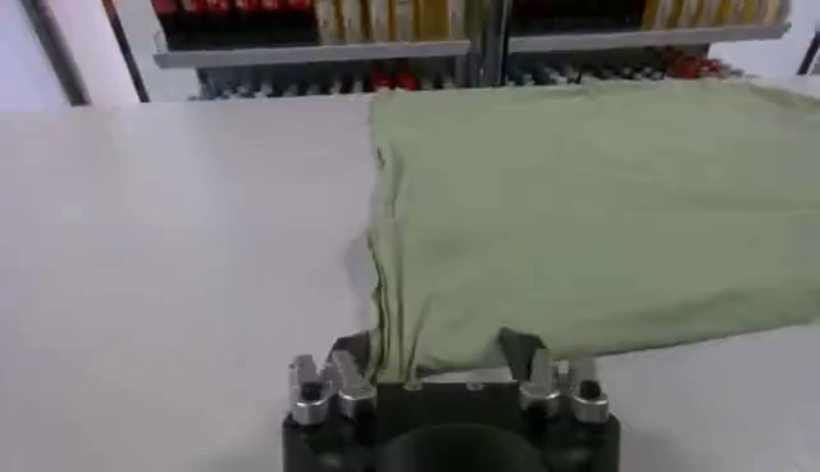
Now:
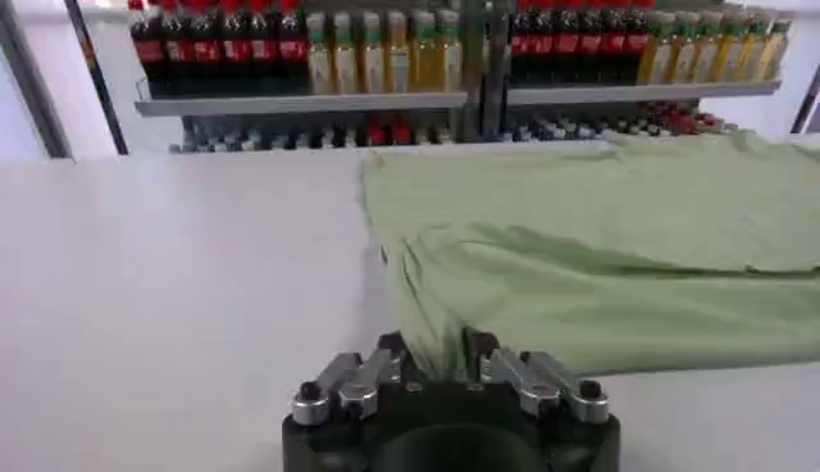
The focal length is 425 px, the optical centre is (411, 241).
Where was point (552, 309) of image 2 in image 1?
[495, 209]
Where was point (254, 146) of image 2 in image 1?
[266, 95]
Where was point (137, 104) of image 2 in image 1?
[155, 56]
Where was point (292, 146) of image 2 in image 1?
[303, 93]
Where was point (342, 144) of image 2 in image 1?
[350, 91]
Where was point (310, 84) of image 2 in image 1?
[318, 33]
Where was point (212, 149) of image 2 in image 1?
[226, 97]
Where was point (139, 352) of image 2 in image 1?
[195, 236]
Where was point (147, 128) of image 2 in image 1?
[166, 80]
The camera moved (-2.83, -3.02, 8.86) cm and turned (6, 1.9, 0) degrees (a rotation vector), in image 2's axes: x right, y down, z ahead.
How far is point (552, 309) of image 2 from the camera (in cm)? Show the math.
Match in image 1: (495, 209)
Lens distortion: small
Without the rotation = (495, 209) rotated by (-6, -1.9, 0) degrees = (480, 254)
Parallax in x = 480 - 552 = -72 px
Pixels from centre = 480 - 411 = 69 px
Depth = (focal length * move right - pixels from centre * move ahead) / parallax = (425 * (-2.83) - 69 * 8.86) / (-72) = (-1202.75 - 611.34) / (-72) = -1814.09 / (-72) = 25.2 cm
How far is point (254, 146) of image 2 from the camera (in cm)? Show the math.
Match in image 1: (266, 95)
Lens distortion: small
Without the rotation = (266, 95) rotated by (-6, -1.9, 0) degrees = (255, 142)
Parallax in y = 142 - 146 = -4 px, too small to triangulate
Depth ≈ 121.5 cm
